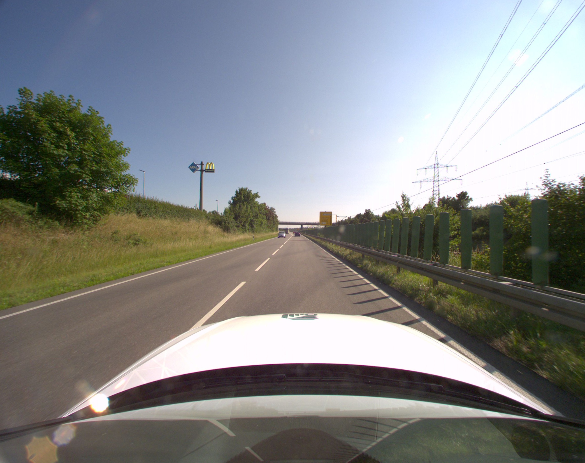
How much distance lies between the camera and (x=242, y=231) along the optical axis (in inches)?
1606

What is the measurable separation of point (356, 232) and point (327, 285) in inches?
299

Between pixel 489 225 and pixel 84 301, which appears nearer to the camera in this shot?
pixel 489 225

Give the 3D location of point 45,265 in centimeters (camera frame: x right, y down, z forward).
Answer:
(-870, 121, 757)

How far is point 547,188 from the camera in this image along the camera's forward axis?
483 cm

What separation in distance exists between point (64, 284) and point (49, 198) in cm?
774

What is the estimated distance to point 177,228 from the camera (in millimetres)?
19983

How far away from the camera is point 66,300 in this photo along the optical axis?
4954mm

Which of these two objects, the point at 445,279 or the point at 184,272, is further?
the point at 184,272

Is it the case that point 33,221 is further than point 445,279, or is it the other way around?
point 33,221

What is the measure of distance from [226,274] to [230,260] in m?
3.79

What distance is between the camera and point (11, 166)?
34.6 feet

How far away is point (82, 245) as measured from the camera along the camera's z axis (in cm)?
1033

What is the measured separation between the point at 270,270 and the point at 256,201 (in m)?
47.3

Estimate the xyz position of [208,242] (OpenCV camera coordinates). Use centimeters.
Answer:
(-774, 106, 1925)

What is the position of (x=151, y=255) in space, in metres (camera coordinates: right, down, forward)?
(-8.09, 1.40, 12.16)

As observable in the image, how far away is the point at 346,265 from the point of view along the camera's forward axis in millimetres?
9635

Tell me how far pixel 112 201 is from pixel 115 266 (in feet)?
17.8

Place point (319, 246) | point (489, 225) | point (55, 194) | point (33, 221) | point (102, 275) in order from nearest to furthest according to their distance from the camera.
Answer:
1. point (489, 225)
2. point (102, 275)
3. point (33, 221)
4. point (55, 194)
5. point (319, 246)

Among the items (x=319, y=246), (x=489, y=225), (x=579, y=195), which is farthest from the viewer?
(x=319, y=246)

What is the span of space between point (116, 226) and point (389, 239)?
16342 mm

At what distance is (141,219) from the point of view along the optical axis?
64.5 feet

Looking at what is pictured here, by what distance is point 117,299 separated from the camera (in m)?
5.01
